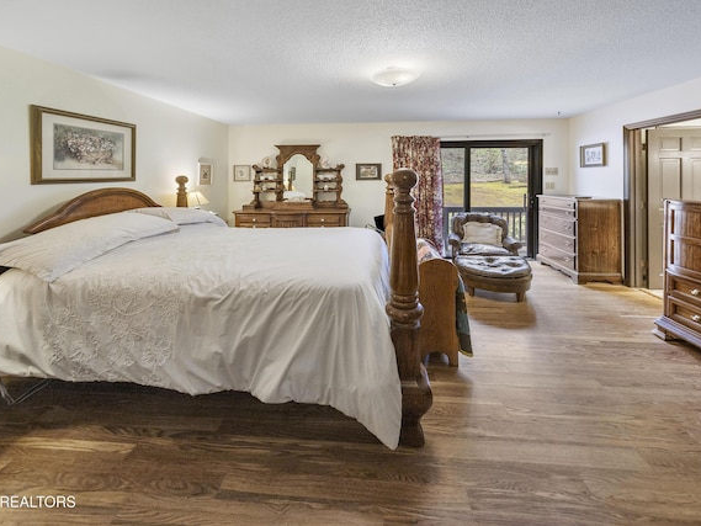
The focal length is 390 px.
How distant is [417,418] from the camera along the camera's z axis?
69.0 inches

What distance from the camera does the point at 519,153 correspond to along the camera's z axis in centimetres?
603

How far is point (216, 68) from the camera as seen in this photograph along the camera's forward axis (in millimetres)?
3227

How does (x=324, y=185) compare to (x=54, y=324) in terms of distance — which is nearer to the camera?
(x=54, y=324)

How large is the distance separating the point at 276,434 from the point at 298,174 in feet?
15.3

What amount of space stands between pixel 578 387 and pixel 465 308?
0.80 meters

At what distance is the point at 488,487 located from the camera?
5.03 feet

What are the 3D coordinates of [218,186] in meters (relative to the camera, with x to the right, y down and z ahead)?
(-1.97, -1.15, 5.93)

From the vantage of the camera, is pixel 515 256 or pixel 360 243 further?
pixel 515 256

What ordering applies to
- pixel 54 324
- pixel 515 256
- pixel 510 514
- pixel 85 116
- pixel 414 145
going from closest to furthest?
pixel 510 514, pixel 54 324, pixel 85 116, pixel 515 256, pixel 414 145

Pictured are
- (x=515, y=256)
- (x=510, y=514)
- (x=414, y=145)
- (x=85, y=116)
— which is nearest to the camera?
(x=510, y=514)

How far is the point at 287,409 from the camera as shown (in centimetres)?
214

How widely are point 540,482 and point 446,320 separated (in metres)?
1.18

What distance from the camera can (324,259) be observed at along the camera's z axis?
7.04 ft

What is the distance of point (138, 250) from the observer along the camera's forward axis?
8.03 feet

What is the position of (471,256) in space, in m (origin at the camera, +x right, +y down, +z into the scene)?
(1.48, -0.08, 4.74)

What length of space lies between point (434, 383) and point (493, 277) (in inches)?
79.1

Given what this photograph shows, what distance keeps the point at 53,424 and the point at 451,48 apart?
331cm

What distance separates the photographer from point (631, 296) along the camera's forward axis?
4228mm

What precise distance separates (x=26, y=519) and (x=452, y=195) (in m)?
5.87

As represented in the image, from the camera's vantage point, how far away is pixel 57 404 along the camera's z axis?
2.21 m

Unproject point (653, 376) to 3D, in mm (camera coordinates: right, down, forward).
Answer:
(1896, 708, 2407)

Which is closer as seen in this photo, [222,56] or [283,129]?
[222,56]
